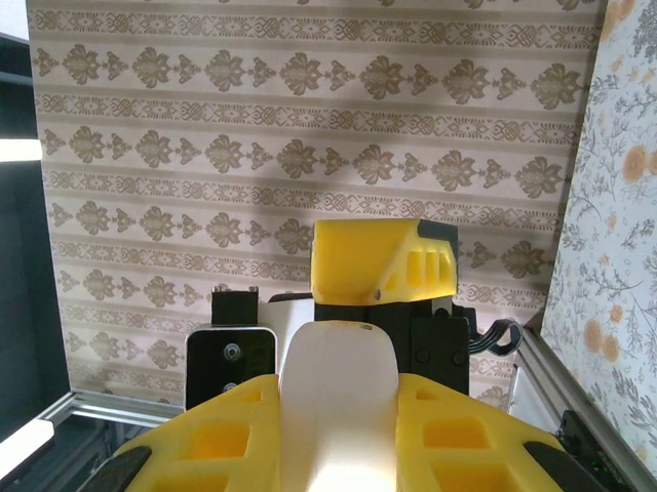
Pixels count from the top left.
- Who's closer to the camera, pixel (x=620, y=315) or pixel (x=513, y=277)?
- pixel (x=620, y=315)
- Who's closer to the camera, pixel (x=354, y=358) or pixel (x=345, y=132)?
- pixel (x=354, y=358)
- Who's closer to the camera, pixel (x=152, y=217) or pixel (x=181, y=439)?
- pixel (x=181, y=439)
